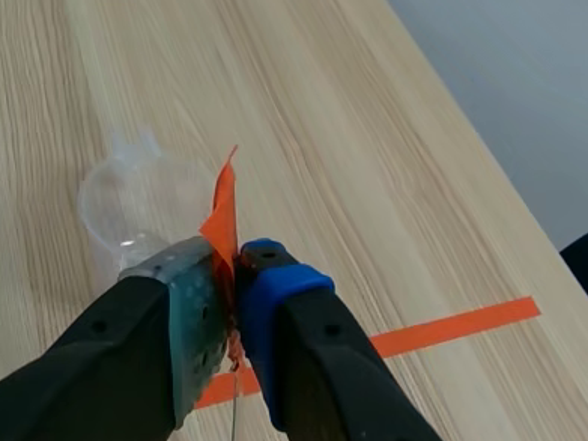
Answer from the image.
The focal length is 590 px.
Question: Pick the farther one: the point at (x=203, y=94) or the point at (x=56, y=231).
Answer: the point at (x=203, y=94)

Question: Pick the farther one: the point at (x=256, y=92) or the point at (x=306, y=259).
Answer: the point at (x=256, y=92)

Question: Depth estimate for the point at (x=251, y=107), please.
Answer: 0.596 m

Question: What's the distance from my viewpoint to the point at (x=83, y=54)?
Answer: 0.582 m

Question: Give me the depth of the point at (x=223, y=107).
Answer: 0.586 m

